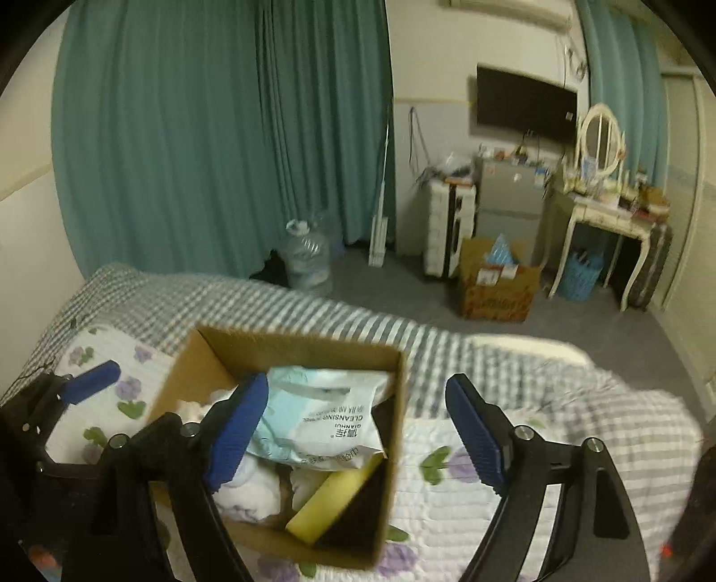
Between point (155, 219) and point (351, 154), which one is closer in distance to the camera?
point (155, 219)

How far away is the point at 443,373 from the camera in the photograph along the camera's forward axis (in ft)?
1.084

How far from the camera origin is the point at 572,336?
1.232 meters

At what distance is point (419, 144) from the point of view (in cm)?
160.8

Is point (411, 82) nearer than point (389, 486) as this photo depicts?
No

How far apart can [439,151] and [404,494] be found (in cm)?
187.5

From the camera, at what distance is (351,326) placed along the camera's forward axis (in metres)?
0.408

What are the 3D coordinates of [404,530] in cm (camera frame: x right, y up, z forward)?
(4.6, -22.5, 19.8)

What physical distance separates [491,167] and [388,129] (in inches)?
30.75

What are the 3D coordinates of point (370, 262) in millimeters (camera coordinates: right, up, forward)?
(93, 278, 2004)

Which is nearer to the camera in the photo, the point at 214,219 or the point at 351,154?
the point at 214,219

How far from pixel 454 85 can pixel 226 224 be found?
5.613 feet

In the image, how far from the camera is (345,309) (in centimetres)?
44.8

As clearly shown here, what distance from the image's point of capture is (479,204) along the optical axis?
4.509 ft

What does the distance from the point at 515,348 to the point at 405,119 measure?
1.711 m

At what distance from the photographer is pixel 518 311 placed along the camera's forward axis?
1323 millimetres

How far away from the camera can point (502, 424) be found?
0.245 ft
